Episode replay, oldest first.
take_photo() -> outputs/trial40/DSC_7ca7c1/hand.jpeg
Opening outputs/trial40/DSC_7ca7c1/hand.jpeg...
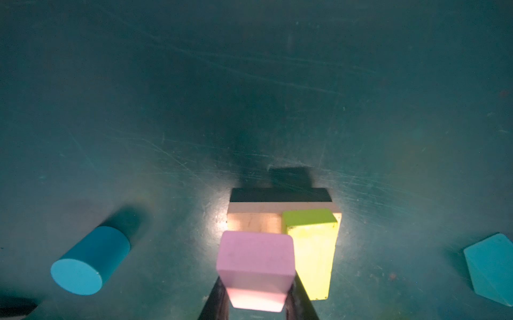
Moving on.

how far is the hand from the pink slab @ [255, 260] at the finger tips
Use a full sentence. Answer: Right now, the pink slab @ [255, 260] is 2.9 cm from the gripper tips.
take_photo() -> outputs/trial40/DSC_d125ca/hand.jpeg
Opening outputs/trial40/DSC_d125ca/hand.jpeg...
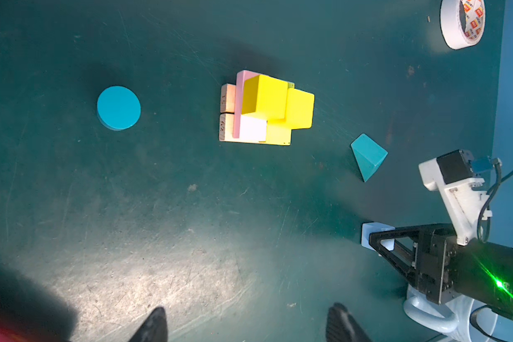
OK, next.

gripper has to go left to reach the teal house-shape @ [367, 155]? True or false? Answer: False
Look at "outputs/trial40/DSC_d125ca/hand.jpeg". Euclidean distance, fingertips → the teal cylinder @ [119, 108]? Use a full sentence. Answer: The Euclidean distance from the gripper fingertips to the teal cylinder @ [119, 108] is 17.2 cm.
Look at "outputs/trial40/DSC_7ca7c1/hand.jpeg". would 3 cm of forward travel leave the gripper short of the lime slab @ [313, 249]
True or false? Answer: False
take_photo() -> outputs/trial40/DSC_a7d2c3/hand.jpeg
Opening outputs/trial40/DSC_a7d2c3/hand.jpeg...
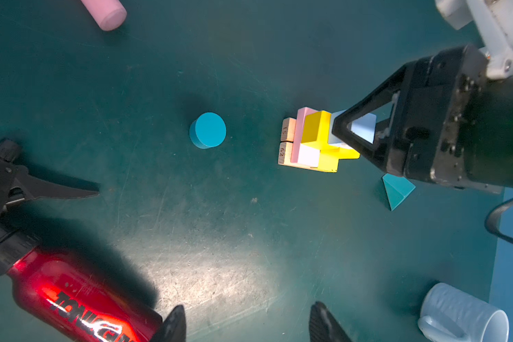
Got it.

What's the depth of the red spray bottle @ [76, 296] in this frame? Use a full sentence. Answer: The camera depth at the red spray bottle @ [76, 296] is 17.4 cm.
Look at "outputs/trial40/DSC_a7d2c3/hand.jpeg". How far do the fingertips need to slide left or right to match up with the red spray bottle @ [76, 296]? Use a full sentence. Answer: Measured sideways from the fingers, the position of the red spray bottle @ [76, 296] is 12.7 cm to the left.
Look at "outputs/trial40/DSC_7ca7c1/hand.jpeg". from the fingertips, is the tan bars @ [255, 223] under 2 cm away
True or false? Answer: False
